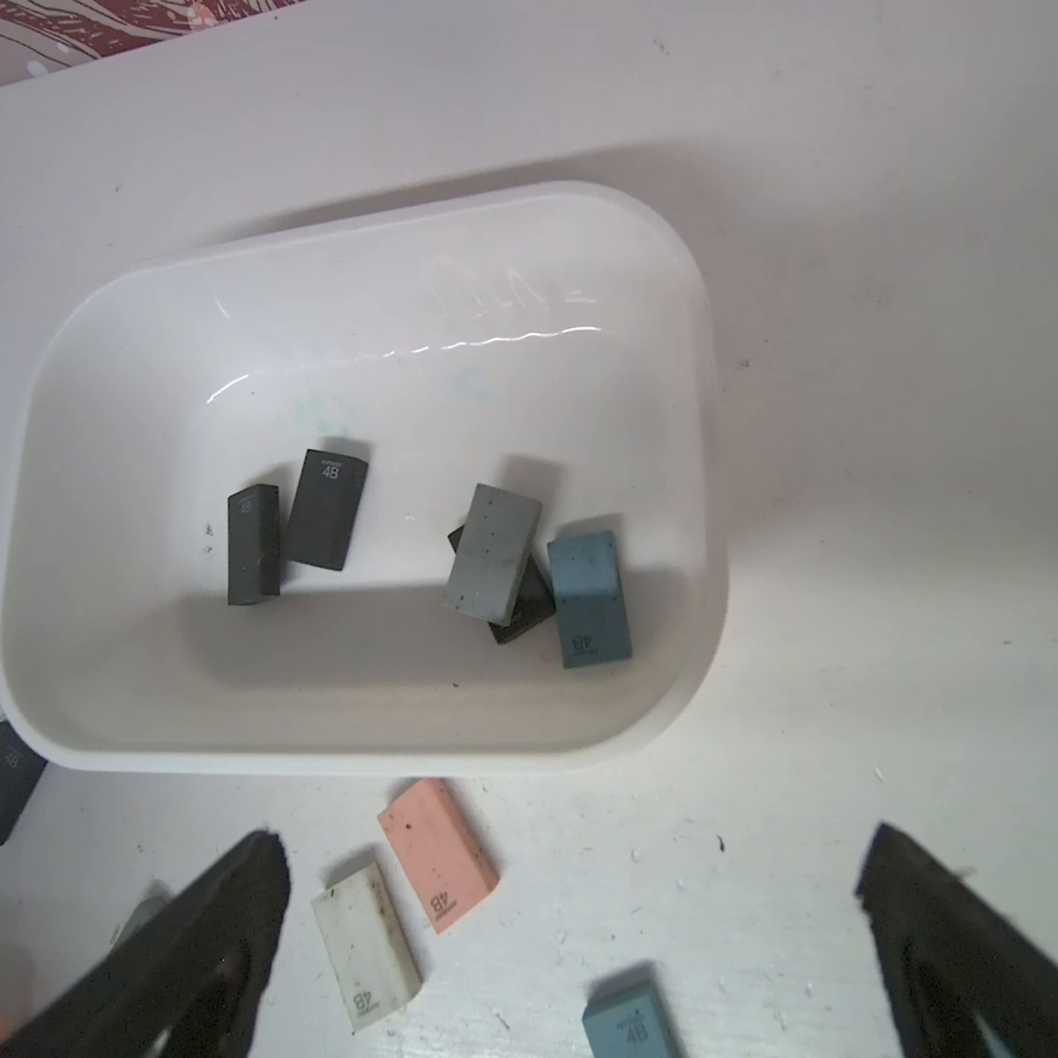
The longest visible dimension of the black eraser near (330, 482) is 0.044 m.
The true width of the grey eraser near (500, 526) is 0.026 m.
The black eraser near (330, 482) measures 0.027 m across.
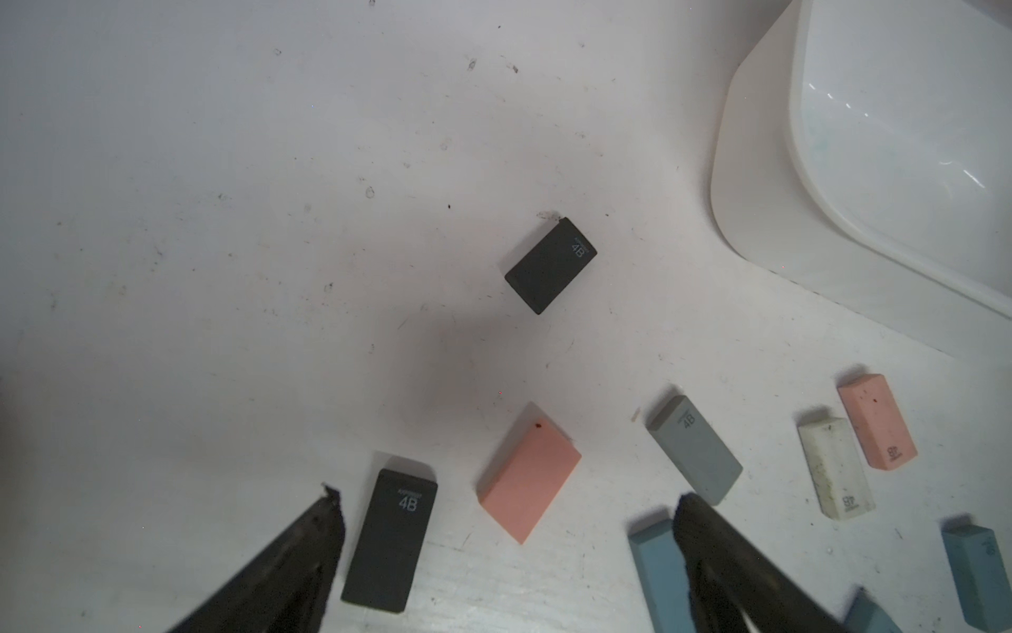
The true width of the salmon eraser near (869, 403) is 0.027 m.
